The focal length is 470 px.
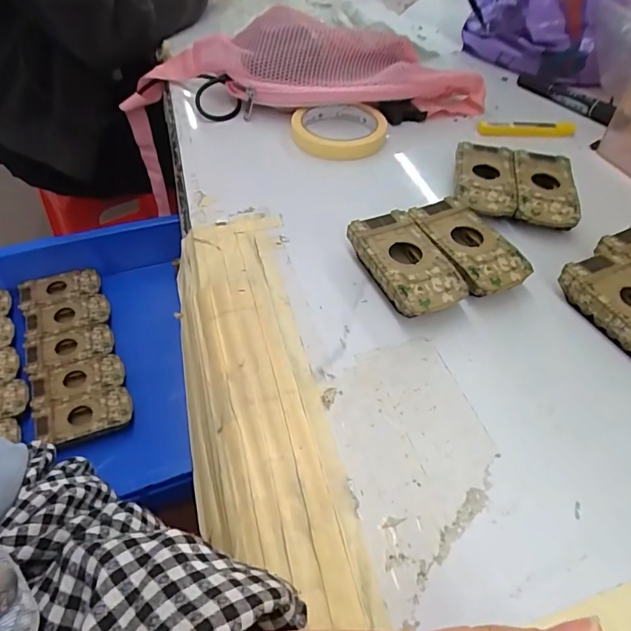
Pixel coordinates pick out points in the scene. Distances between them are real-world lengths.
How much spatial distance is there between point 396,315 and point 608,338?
0.146m

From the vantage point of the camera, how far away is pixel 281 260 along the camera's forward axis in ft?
1.197

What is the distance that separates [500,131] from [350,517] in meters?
0.440

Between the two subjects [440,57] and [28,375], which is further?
[440,57]

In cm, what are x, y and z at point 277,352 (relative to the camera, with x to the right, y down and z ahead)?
(-2.5, 2.4, 30.1)

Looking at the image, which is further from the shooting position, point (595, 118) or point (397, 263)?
point (595, 118)

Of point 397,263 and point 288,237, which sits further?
point 288,237

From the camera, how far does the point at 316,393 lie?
28.6 centimetres

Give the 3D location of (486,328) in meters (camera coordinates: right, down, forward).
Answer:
(0.120, 0.009, 0.328)

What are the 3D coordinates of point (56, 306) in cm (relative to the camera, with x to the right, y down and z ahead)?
(-33.3, -1.1, 60.0)

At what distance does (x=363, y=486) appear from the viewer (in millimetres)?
250

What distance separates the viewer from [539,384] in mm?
300

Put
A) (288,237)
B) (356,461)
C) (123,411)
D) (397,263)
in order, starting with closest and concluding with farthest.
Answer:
(356,461) → (397,263) → (288,237) → (123,411)

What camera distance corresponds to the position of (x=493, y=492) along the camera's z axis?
25.1 centimetres

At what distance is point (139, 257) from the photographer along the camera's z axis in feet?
2.191

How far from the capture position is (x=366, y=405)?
0.283 meters

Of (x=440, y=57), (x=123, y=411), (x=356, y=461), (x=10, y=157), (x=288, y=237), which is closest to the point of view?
(x=356, y=461)

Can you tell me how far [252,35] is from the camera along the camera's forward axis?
1.615 ft

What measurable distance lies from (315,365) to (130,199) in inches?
31.71

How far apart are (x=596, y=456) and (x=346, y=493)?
147mm

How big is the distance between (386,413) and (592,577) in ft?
0.412

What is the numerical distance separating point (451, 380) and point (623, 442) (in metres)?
0.104

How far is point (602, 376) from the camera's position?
305 mm
